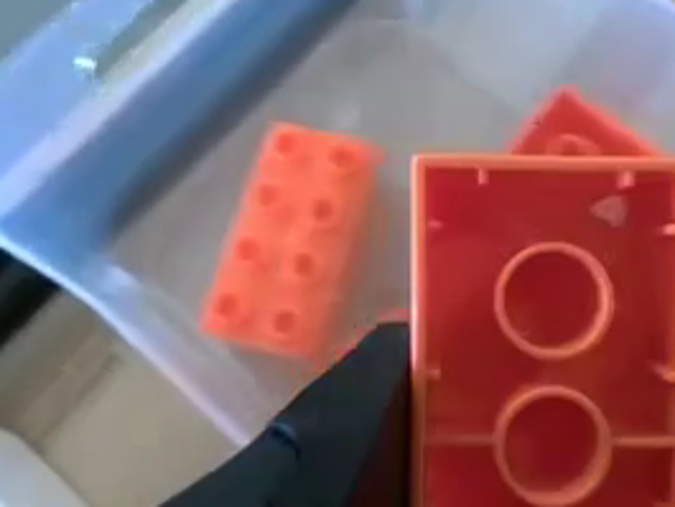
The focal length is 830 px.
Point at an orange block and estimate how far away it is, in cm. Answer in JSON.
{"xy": [309, 192], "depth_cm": 23.0}
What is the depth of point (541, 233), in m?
0.090
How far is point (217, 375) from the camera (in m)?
0.239
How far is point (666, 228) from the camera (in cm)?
9.0
